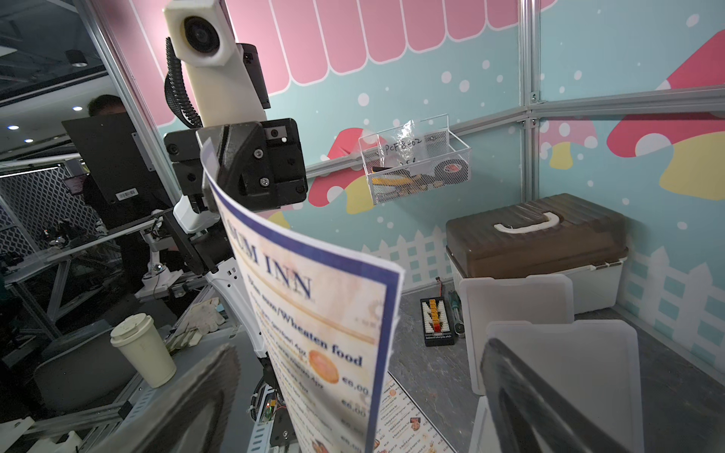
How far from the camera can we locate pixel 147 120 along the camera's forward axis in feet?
2.164

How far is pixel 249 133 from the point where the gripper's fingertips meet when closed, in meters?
0.165

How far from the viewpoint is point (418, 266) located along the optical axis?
86.6cm

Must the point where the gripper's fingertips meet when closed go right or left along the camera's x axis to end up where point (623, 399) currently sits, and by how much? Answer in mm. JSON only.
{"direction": "right", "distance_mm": 345}

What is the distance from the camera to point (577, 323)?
33.8 cm

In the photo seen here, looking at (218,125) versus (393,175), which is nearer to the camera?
(218,125)

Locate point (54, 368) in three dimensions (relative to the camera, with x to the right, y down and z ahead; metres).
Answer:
(-0.959, 0.442, 0.805)

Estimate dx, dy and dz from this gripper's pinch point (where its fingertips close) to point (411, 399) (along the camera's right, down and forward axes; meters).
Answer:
(0.112, 0.293, 0.424)

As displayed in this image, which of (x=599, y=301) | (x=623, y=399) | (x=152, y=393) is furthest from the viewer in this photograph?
(x=152, y=393)

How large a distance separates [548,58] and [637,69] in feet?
0.703

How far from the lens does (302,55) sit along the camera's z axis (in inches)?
25.54

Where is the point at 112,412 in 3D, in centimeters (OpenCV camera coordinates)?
(-62.6, 46.1, 64.9)

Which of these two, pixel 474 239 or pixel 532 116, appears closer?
pixel 474 239

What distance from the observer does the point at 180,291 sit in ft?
3.922

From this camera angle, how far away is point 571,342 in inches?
13.31

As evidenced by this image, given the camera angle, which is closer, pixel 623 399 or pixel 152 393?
pixel 623 399

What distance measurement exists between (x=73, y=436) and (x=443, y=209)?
3.659 feet

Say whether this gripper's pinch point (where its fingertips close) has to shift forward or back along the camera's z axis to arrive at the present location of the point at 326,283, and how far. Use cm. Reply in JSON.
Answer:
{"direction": "back", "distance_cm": 2.3}

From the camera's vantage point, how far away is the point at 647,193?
49.9cm

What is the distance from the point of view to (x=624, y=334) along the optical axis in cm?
31.8

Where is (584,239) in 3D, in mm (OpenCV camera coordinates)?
(474, 40, 526)

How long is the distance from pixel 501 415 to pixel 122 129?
992 millimetres

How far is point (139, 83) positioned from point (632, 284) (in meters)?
1.254

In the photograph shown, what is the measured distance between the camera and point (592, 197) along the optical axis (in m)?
0.612

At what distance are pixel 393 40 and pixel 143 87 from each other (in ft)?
2.125

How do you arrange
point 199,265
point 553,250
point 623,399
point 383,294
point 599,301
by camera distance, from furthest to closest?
point 599,301, point 553,250, point 199,265, point 623,399, point 383,294
